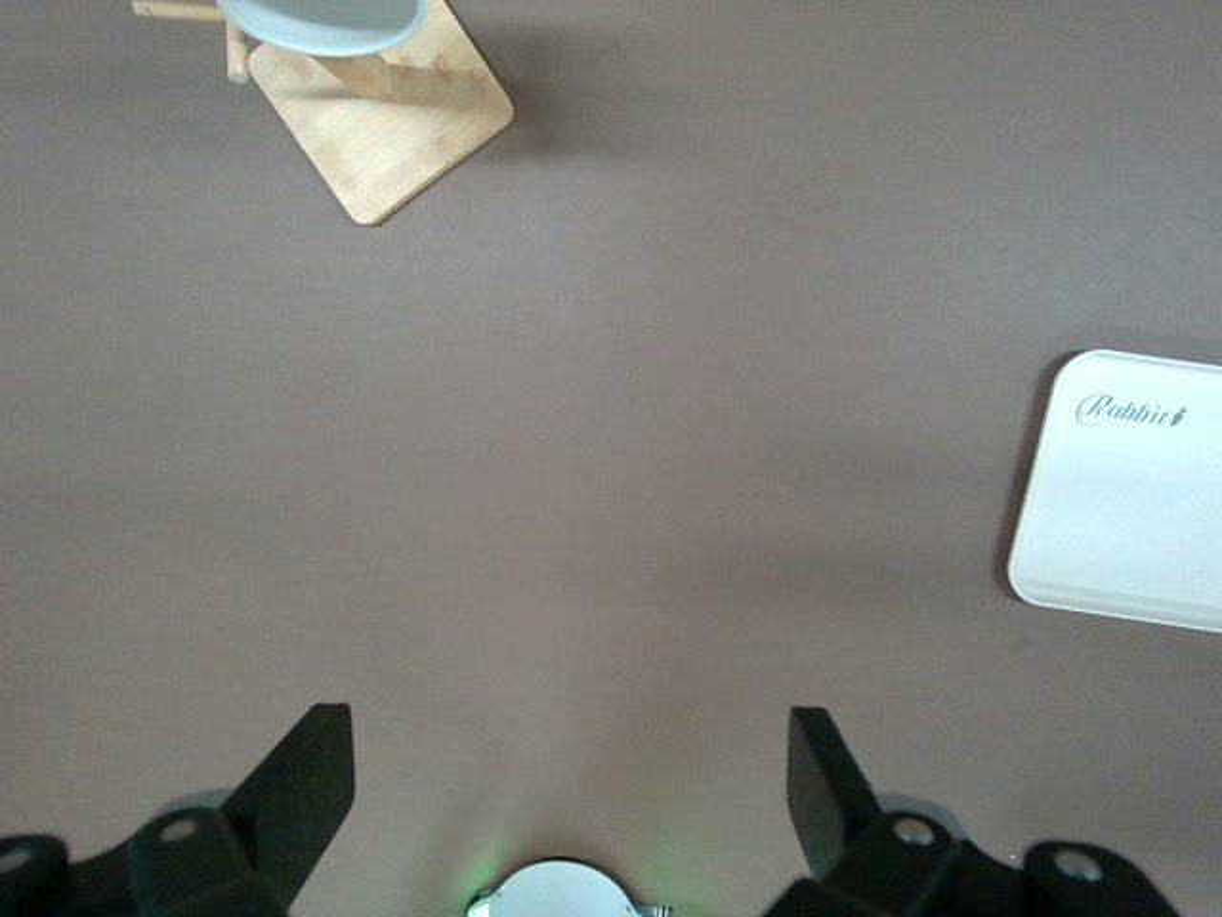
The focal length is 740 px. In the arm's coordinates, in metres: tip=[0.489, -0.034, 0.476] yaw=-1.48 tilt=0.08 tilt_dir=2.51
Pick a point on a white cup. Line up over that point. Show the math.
White cup: pixel (371, 33)
Where the gripper would land: (635, 455)
Gap right in the image ≈ -0.127 m
Gap up in the image ≈ 0.257 m
Image right, in the arm's axes = (cos(yaw), sin(yaw)) = (cos(-1.48), sin(-1.48)) = (0.091, -0.996)
Image up, in the arm's axes = (-sin(yaw), cos(yaw)) = (0.996, 0.091)
Move = gap right · image right + gap up · image up = -0.127 · (0.091, -0.996) + 0.257 · (0.996, 0.091) = (0.244, 0.150) m
New position = tip + move = (0.489, -0.034) + (0.244, 0.150) = (0.733, 0.116) m
Distance to move = √(0.244² + 0.150²) = 0.286 m
Lined up to begin with (within 0.02 m)? 0.286 ≥ 0.02, so no
